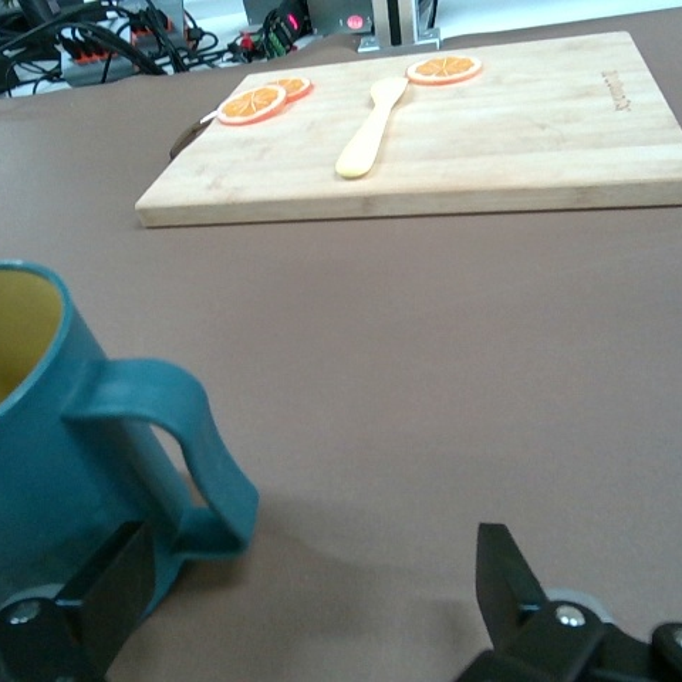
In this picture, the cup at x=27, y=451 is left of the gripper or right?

Left, that's it.

